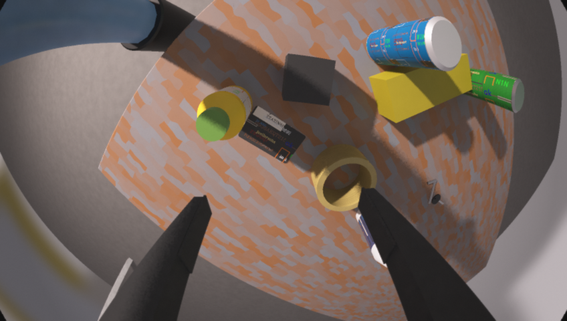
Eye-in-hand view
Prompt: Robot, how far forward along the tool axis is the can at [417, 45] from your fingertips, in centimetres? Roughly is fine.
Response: 9

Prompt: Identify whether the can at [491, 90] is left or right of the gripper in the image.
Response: right

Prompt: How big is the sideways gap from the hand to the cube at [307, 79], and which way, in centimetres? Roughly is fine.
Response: right: 3

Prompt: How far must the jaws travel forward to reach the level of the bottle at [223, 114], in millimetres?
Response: 96

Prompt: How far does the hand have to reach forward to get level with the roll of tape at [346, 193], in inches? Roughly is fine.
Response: 7

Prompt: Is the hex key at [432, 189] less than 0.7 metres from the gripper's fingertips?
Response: yep

